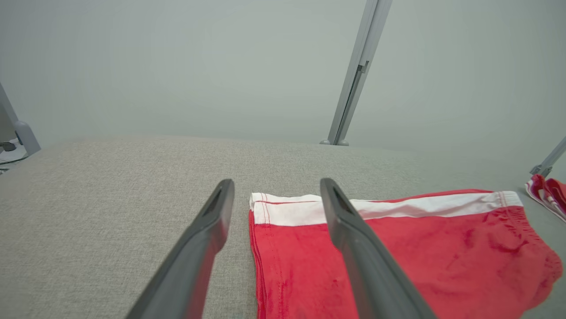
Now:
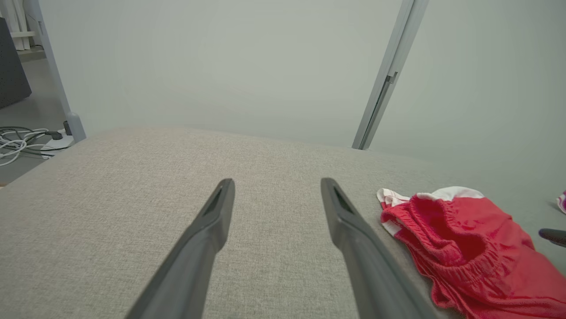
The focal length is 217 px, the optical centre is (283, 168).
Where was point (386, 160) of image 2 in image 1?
[360, 156]
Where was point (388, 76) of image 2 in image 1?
[359, 65]
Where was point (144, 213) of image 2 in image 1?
[91, 249]
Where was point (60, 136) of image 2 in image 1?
[13, 147]
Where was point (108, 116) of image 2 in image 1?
[61, 123]
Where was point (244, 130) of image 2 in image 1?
[215, 129]
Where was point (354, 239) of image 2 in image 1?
on the gripper
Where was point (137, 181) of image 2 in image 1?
[83, 208]
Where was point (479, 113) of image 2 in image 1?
[448, 99]
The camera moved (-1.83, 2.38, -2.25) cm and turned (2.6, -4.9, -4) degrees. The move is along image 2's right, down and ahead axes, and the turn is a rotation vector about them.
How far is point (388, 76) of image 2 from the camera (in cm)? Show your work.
Match in image 1: (359, 65)
Lens distortion: small
Corrected for the turn = (359, 65) rotated by (-2.6, 4.9, 4) degrees = (386, 80)
Disparity in y = 80 - 76 = 4 px, too small to triangulate
Estimated depth ~ 66.2 cm
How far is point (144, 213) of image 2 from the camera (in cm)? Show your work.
Match in image 1: (91, 249)
Lens distortion: too large to triangulate
Estimated depth ~ 22.5 cm
